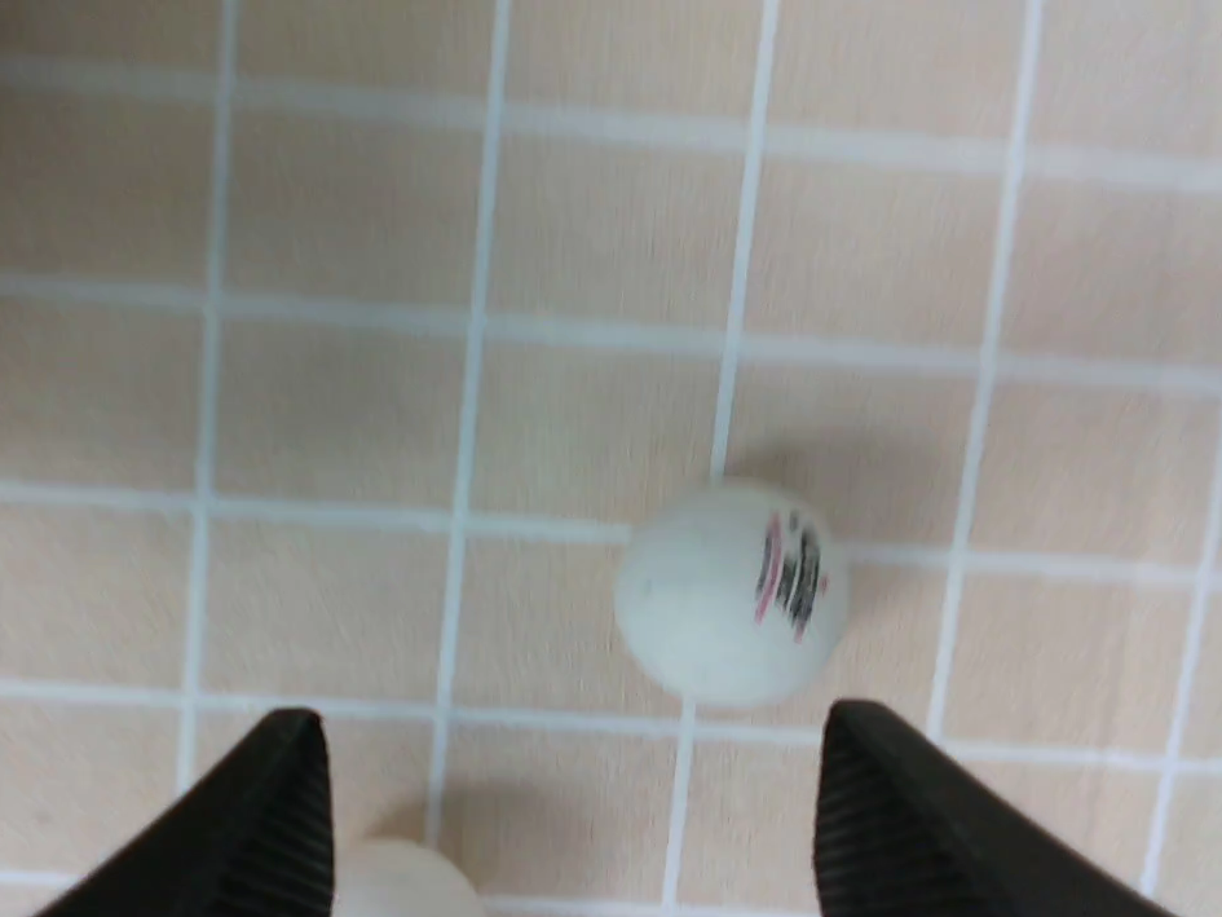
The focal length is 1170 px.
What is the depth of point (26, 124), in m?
0.20
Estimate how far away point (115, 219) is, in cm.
20.8
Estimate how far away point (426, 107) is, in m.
0.21
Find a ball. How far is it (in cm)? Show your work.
Location: (733, 583)
Opposite edges: (635, 658), (831, 539)
Apparent span = sqrt((831 - 635)**2 + (658 - 539)**2) = 229 px
Actual span ~ 3.7 cm
Depth = focal length * actual span / apparent span = 1170 * 3.7 / 229 = 18.9 cm
